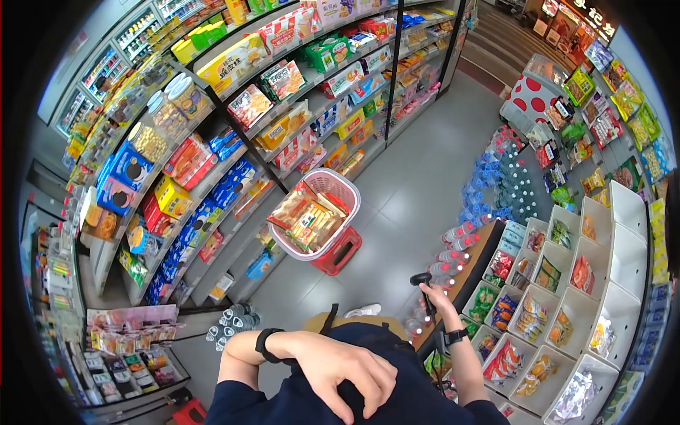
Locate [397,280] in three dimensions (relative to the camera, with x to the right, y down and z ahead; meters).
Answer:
(0.365, 0.462, 1.661)

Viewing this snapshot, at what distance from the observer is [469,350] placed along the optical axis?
1.444 feet

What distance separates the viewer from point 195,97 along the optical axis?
0.42 m

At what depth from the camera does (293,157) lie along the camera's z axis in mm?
955

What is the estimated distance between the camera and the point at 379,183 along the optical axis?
1824 mm

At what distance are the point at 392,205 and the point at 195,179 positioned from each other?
1.49 metres

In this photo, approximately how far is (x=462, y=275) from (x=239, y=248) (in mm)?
1333

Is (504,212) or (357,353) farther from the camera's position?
(504,212)

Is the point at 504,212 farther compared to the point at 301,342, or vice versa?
the point at 504,212

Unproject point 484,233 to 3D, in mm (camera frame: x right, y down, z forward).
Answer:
(905, 74, 1284)

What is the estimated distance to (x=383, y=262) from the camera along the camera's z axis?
1.72 metres

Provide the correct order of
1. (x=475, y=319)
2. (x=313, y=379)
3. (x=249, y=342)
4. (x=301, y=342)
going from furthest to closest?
(x=475, y=319) > (x=249, y=342) > (x=301, y=342) > (x=313, y=379)

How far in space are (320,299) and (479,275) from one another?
1.12 meters

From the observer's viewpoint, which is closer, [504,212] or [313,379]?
[313,379]

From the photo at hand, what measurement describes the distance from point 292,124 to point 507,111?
2.26m

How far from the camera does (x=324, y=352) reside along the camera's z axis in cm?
23.4

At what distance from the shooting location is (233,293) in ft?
4.27

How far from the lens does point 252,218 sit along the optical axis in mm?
1021

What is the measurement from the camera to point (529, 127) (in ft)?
5.39

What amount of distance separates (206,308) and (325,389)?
4.367 ft

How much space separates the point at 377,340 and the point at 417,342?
0.84 meters

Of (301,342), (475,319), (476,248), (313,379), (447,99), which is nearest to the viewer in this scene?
(313,379)

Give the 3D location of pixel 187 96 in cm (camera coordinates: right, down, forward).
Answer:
(-45.0, -34.3, 38.9)
